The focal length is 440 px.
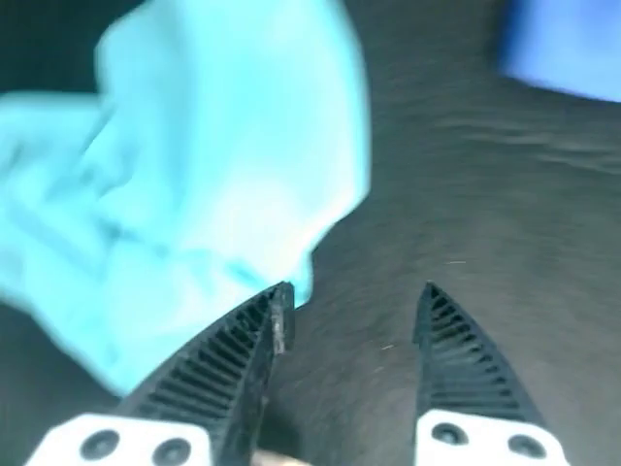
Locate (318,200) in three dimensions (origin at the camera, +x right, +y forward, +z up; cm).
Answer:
(-0.2, 23.4, 1.8)

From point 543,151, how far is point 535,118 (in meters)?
0.018

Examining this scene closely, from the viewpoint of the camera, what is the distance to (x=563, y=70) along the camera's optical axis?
0.210 meters

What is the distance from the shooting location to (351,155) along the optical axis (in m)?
0.231

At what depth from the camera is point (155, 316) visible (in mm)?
237

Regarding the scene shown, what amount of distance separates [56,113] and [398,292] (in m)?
0.205

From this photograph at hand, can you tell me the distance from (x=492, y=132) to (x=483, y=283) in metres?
0.082

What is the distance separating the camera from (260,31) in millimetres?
218

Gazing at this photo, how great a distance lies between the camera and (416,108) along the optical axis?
0.751 ft

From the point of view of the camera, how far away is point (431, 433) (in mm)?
76

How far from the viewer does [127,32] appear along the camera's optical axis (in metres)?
0.222

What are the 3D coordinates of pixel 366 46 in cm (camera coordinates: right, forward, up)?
(2.3, 22.4, 9.6)

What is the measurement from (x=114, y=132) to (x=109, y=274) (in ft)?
0.245

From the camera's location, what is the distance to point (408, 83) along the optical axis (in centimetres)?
22.7

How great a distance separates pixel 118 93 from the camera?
22.7cm

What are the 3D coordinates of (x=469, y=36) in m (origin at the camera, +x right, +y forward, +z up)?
(0.075, 0.224, 0.100)

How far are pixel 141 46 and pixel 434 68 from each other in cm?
15.0

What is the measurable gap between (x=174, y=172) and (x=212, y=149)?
0.024 meters
